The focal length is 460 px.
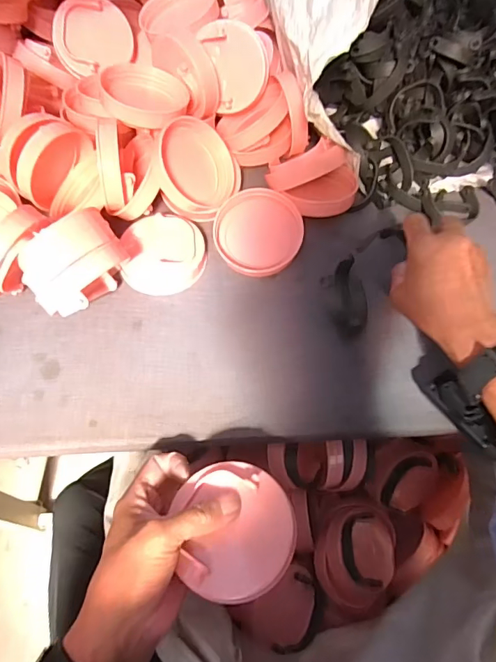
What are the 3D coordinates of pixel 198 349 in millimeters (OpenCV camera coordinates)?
(-51, 19, 469)

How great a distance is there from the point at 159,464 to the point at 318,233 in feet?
1.03

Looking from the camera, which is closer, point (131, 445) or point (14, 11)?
point (131, 445)

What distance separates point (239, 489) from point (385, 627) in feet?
0.83

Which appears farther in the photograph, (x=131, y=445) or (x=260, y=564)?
(x=131, y=445)

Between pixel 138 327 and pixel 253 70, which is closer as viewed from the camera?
pixel 138 327

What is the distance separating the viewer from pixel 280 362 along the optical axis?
18.44 inches

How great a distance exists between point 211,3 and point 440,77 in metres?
0.31

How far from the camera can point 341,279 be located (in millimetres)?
489

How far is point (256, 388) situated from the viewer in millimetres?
450

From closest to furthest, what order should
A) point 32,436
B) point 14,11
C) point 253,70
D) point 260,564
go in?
point 260,564, point 32,436, point 253,70, point 14,11

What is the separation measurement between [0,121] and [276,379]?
0.42 metres

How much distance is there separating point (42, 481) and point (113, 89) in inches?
36.60

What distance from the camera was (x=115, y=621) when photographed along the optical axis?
0.29m

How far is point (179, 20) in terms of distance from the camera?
56.0 cm

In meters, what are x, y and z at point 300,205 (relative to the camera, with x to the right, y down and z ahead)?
(0.059, -0.139, 0.511)

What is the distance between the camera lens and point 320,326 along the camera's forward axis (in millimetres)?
492

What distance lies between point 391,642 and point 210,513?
26.4 cm

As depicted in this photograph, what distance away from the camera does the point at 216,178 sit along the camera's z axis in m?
0.53

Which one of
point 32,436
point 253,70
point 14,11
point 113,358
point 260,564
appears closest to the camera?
point 260,564

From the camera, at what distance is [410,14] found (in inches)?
23.11

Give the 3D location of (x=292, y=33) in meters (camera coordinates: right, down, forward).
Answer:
(0.049, -0.321, 0.496)

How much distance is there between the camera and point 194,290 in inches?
19.76
